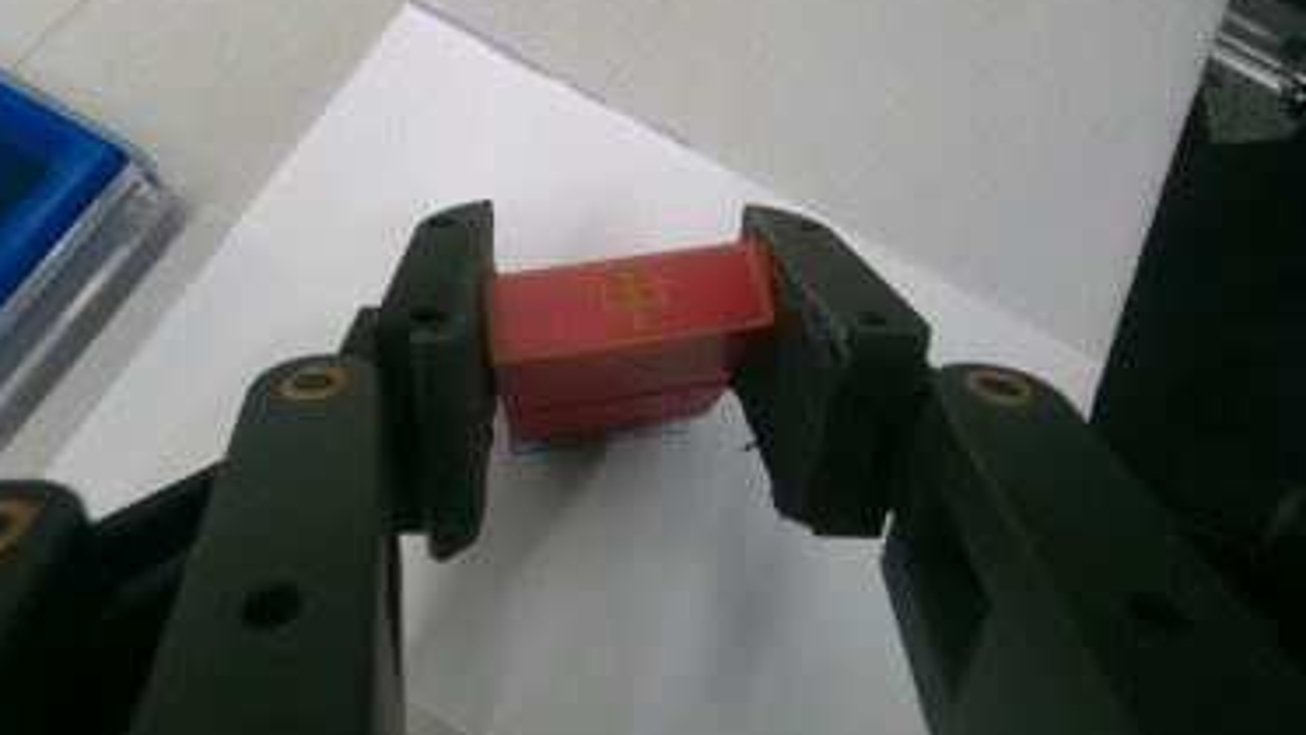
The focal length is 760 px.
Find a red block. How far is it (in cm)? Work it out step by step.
Location: (621, 334)
Opposite edges: (495, 362), (773, 324)
Span in the image = sqrt((773 - 495)**2 + (362 - 324)**2) = 281 px
True span ~ 2.9 cm
Depth = focal length * true span / span in the image = 760 * 2.9 / 281 = 7.8 cm
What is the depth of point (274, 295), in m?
0.129
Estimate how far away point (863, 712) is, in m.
0.118
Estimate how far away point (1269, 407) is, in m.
0.138
